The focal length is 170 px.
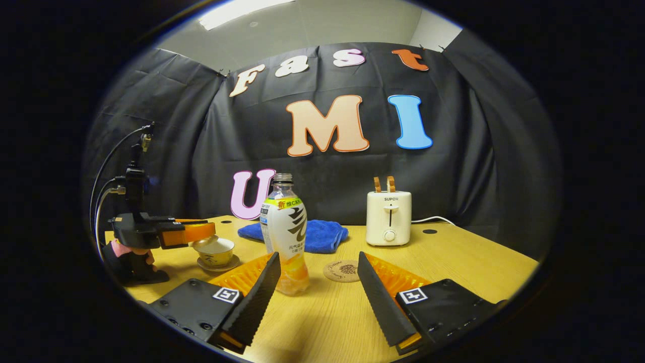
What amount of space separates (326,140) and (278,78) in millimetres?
658

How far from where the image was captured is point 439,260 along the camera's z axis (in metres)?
0.26

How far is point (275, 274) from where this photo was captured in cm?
11.8

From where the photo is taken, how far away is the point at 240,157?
87.4 centimetres

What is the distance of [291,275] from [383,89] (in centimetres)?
86.6

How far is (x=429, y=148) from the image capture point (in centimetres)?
55.9

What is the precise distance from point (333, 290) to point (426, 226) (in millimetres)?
519

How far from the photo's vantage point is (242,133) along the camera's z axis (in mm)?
880

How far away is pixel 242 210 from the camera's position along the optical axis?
0.83m

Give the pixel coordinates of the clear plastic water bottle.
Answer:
(285, 237)

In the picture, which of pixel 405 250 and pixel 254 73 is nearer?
pixel 405 250

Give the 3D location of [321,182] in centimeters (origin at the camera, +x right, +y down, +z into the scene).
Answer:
(-0.5, -1.4, 72.7)

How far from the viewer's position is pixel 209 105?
3.039 ft

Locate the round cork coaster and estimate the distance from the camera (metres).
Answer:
(341, 270), 0.283 metres

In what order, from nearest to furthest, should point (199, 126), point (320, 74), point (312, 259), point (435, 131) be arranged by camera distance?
point (312, 259) < point (435, 131) < point (320, 74) < point (199, 126)

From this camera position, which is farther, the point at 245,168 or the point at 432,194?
the point at 245,168

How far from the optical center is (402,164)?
607 millimetres

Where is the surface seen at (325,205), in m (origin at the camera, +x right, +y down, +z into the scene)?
(0.013, 0.102, 0.725)

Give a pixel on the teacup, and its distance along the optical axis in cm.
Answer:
(215, 249), 23.3 cm

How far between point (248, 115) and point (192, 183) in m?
0.65
